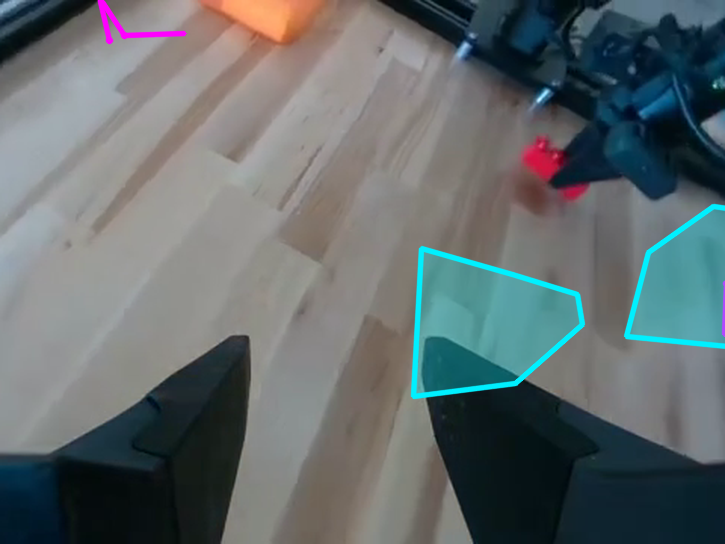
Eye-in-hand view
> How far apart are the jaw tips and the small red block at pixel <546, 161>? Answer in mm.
428mm
